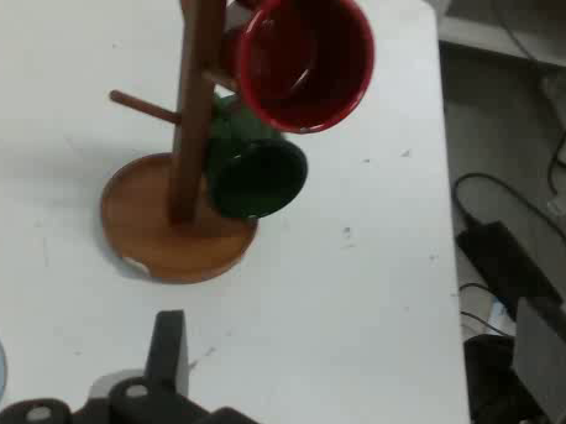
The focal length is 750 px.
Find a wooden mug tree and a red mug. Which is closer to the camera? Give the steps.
Wooden mug tree: at (162, 225), depth ≈ 68.4 cm
Red mug: at (299, 55), depth ≈ 58.6 cm
Depths: 58.6 < 68.4
Closer to the camera: red mug
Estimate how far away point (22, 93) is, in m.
0.781
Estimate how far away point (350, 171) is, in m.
0.779
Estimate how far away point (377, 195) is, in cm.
76.3
